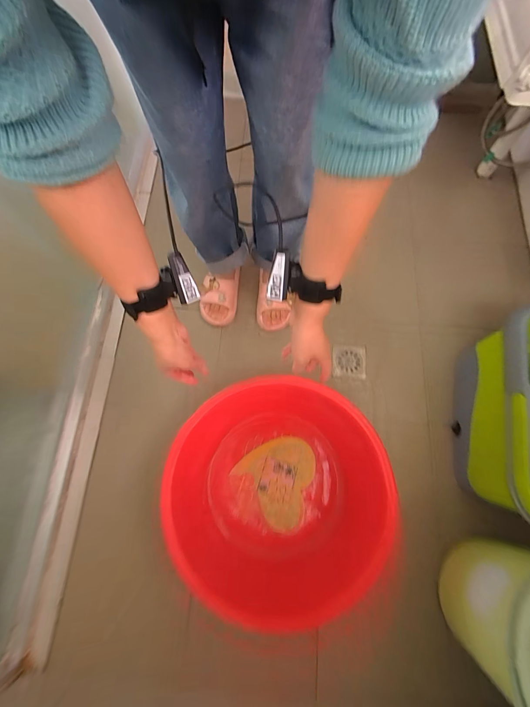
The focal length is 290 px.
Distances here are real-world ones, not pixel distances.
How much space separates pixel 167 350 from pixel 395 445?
0.660 meters

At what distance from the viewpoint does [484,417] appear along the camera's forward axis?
0.685 meters

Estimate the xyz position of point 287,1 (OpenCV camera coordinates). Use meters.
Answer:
(0.025, -0.395, 0.328)

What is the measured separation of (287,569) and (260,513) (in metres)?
0.129

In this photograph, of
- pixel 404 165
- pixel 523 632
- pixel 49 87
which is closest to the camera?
pixel 49 87

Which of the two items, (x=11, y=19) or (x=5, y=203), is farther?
(x=5, y=203)

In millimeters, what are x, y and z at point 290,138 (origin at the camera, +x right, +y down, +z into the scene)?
(37, -314, 428)

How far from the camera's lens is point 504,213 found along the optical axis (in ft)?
3.375

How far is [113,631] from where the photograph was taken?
0.646 metres

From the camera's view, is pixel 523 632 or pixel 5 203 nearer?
pixel 523 632

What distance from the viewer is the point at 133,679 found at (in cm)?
60.9

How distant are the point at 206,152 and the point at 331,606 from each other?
0.858 meters

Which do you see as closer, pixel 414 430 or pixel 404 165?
pixel 404 165

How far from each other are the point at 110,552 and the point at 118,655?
0.637 feet

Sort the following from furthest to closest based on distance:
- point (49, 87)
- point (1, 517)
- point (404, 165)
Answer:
point (1, 517)
point (404, 165)
point (49, 87)

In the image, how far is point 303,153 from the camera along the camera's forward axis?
458 millimetres

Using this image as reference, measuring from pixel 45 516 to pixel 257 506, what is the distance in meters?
0.502

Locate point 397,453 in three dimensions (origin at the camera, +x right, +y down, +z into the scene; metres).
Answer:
(0.352, 0.265, 0.778)

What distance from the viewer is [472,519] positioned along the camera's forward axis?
68.4 cm

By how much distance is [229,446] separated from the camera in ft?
2.556

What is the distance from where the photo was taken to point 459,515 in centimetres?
70.4

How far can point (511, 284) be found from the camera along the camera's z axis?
38.55 inches

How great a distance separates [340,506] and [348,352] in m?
0.407
